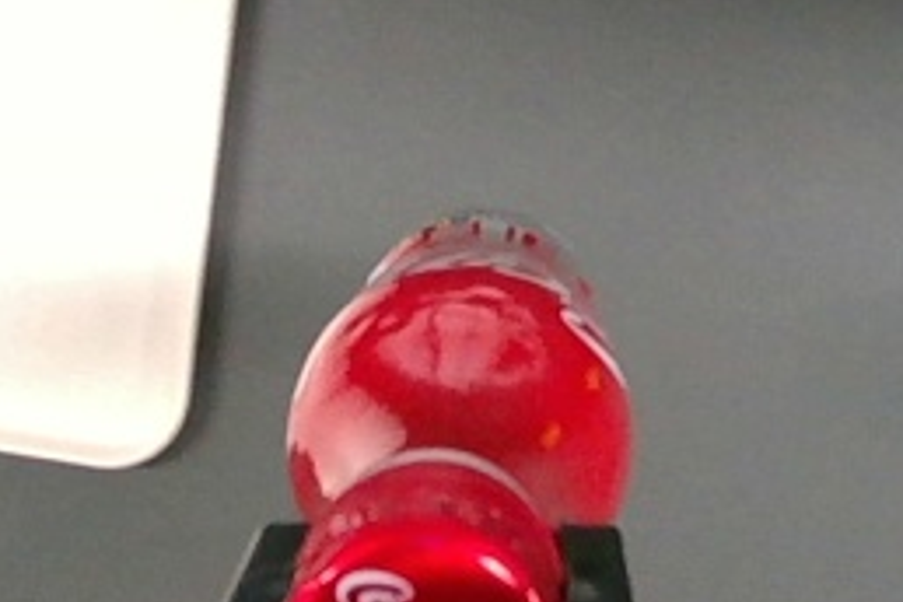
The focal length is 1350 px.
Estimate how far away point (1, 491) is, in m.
0.572
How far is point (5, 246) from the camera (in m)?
0.565
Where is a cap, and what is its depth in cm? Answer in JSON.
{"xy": [432, 582], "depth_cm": 11.8}
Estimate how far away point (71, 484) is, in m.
0.570
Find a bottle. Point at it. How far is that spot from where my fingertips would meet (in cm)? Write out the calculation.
Where the fingertips would meet: pixel (421, 601), depth ≈ 15.5 cm
Bottle: pixel (463, 400), depth ≈ 16.7 cm
Forward = object depth - fingertip depth = 16.7 - 15.5 = 1.2 cm
Right of the fingertips ≈ 0.4 cm
Down from the fingertips ≈ -2.1 cm
Straight-line distance = sqrt(forward^2 + right^2 + down^2) = sqrt(1.2^2 + 0.4^2 + (-2.1)^2) = 2.5 cm
